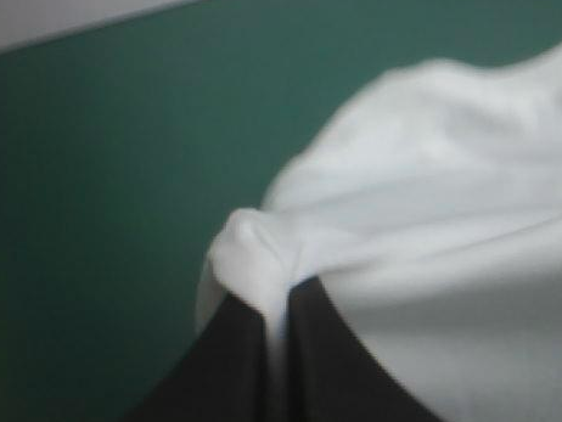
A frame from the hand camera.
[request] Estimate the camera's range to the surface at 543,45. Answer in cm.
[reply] 44.8 centimeters
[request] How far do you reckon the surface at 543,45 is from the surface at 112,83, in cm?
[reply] 31.9 centimeters
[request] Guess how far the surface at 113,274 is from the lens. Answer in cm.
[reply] 36.8 centimeters
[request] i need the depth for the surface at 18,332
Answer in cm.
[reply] 35.4 centimeters
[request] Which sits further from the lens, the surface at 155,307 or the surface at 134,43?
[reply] the surface at 134,43
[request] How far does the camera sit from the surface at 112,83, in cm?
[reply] 41.6 centimeters
